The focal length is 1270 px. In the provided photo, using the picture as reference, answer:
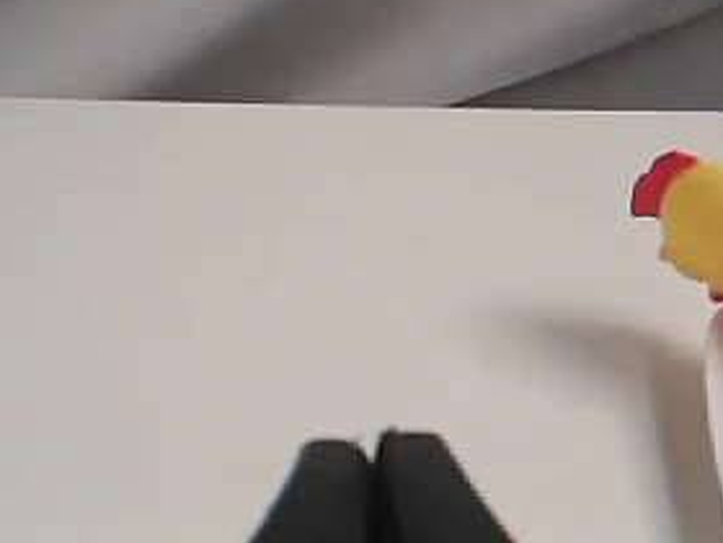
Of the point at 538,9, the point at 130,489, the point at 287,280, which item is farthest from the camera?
the point at 538,9

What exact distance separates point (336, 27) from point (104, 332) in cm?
40.9

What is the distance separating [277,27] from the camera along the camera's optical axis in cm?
85.2

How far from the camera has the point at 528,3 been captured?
82.9 centimetres

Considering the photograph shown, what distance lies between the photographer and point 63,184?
60.1cm

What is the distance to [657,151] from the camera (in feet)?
2.017

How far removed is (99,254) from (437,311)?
0.498ft

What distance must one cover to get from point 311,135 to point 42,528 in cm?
28.9

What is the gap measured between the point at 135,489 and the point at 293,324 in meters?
0.105

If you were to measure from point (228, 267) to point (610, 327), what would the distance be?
6.29 inches

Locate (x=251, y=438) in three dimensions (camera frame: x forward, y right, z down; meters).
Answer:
(0.439, -0.038, 0.057)

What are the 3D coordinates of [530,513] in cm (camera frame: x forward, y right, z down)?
(40.3, 5.3, 7.6)

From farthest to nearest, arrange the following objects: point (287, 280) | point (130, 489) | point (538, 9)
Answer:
point (538, 9), point (287, 280), point (130, 489)

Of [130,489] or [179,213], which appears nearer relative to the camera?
[130,489]

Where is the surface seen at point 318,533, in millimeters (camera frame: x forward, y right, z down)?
(95, -3, 19)

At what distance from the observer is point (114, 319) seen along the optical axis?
502mm

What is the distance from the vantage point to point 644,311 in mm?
497

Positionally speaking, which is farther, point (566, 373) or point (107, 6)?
point (107, 6)

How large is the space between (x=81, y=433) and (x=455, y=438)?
130 millimetres

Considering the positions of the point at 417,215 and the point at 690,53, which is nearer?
the point at 417,215

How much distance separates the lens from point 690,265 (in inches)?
18.14

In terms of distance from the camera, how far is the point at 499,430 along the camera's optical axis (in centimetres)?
43.9

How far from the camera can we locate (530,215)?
22.23 inches
